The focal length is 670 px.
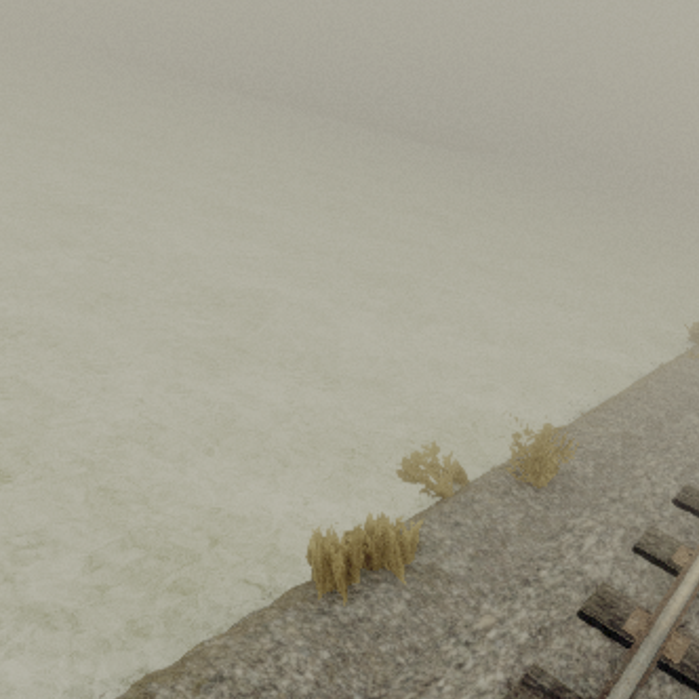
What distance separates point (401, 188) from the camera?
34396mm

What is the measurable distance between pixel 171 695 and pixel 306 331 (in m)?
9.77

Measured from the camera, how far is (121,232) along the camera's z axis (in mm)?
15910

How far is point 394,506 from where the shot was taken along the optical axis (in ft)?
26.9

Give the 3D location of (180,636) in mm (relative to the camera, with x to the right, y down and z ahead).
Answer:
(-1406, 2397, 5270)

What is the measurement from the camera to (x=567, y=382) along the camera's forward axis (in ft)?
47.7

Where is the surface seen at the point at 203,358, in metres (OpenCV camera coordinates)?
(-2.38, 0.16, 10.64)

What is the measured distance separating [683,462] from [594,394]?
200 inches

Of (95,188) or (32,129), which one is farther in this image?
(32,129)

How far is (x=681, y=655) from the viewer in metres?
5.08

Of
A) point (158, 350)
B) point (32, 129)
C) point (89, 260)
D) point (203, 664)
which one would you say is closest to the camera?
point (203, 664)

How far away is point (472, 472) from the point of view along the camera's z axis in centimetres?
925

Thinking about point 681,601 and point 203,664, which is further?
point 681,601

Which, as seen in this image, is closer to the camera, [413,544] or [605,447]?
[413,544]

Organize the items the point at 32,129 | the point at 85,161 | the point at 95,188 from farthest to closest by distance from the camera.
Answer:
the point at 32,129 → the point at 85,161 → the point at 95,188

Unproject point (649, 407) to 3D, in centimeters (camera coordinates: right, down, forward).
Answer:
(430, 91, 1084)

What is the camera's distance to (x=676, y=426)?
403 inches

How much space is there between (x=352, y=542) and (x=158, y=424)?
4.25 m

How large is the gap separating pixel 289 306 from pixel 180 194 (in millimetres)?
9004

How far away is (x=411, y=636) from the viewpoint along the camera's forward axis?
467 cm
